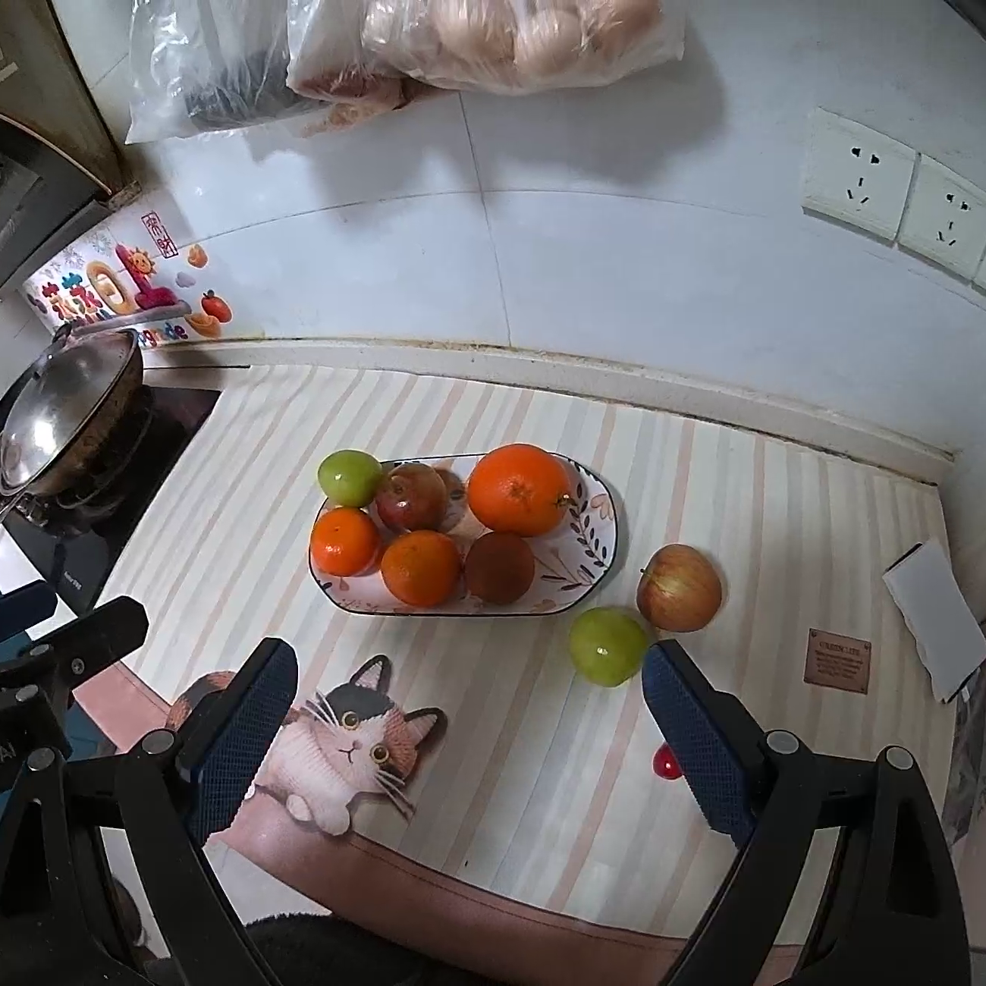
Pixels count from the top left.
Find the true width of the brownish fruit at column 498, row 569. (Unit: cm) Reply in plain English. Around 5.3cm across.
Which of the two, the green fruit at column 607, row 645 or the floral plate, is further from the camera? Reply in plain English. Farther: the floral plate
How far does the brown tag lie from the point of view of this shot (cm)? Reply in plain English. 29.5cm.
